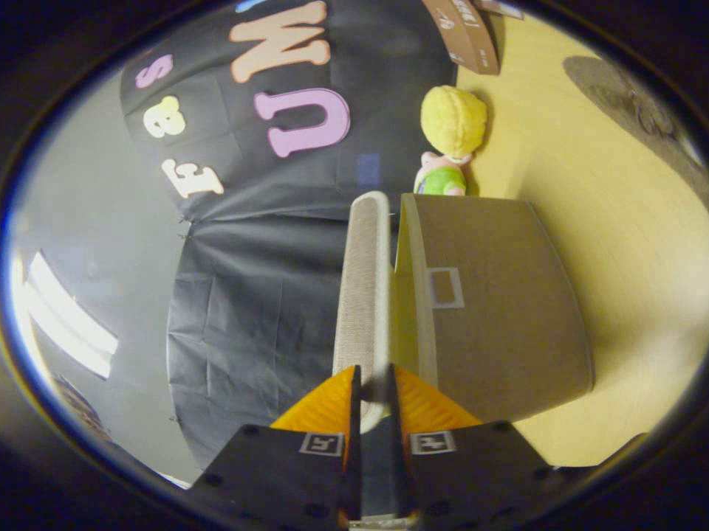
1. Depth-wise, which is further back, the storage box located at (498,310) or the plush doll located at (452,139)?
The plush doll
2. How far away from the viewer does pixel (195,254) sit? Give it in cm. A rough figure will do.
110 cm
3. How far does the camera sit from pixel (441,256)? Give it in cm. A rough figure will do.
21 cm
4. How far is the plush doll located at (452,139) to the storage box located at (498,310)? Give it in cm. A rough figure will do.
35 cm
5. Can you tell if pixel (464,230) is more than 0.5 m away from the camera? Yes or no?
No
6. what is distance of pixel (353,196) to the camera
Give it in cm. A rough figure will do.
95 cm
